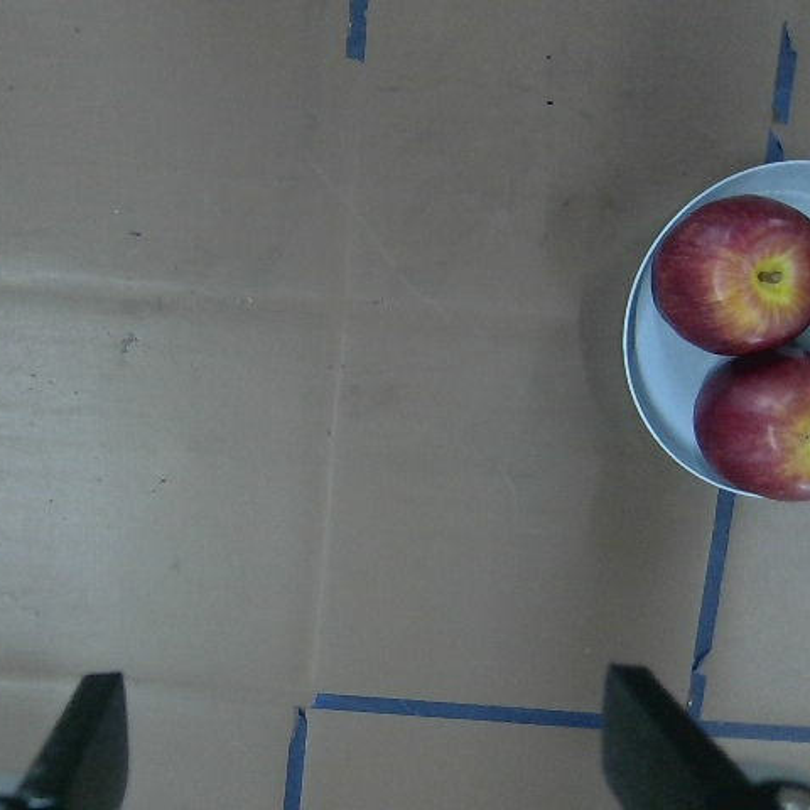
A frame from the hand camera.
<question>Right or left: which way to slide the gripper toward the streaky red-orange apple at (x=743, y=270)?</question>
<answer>right</answer>
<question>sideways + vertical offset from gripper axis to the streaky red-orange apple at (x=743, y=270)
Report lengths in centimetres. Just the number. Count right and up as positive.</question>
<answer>19.3, 10.0</answer>
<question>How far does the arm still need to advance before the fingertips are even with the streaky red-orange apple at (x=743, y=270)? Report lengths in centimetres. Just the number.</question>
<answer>22.0</answer>
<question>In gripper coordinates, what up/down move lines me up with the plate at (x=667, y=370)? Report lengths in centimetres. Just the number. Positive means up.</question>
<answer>5.0</answer>
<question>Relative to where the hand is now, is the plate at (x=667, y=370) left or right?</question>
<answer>right</answer>
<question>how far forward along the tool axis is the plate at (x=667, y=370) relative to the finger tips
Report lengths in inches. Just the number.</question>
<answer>11.1</answer>
